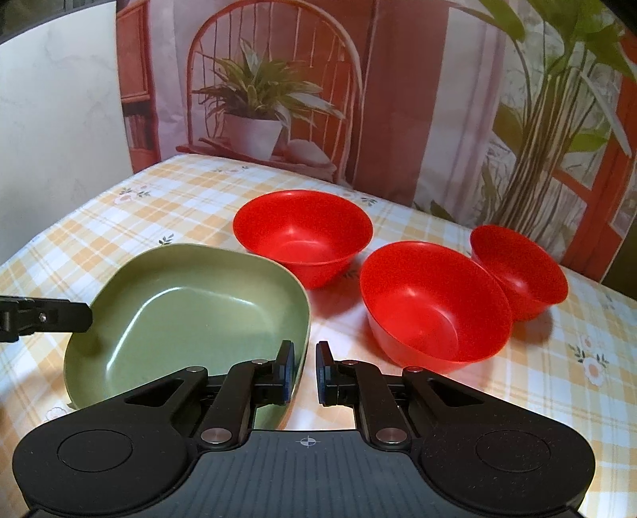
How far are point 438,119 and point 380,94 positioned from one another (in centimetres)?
9.9

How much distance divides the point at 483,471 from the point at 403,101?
1.569ft

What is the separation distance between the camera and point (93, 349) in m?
0.146

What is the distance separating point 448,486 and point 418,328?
202 millimetres

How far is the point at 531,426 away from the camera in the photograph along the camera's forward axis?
48 millimetres

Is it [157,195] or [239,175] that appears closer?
[157,195]

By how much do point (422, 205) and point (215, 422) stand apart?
19.69 inches

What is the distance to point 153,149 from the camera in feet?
2.348

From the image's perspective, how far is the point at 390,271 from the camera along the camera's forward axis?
0.774ft

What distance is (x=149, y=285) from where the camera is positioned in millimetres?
187

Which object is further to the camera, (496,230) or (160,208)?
(160,208)

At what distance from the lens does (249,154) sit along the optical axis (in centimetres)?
58.1

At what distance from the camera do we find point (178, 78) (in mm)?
538

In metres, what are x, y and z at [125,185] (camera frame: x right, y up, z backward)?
(-0.302, 0.158, -0.420)

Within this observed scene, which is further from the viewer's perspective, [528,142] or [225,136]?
[225,136]

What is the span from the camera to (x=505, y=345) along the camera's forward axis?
21.9 centimetres

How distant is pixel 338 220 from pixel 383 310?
0.099m

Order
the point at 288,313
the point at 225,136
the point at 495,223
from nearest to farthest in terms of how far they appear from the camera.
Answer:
the point at 288,313 < the point at 495,223 < the point at 225,136

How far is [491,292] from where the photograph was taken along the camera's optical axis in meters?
0.203

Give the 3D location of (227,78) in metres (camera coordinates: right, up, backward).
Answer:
(-0.155, 0.408, -0.490)

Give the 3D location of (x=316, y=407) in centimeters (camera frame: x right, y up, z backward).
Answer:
(0.8, -8.4, -18.3)

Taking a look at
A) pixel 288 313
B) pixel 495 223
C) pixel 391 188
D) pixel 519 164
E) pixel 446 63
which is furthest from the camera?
pixel 391 188

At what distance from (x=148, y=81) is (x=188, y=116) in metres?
0.191
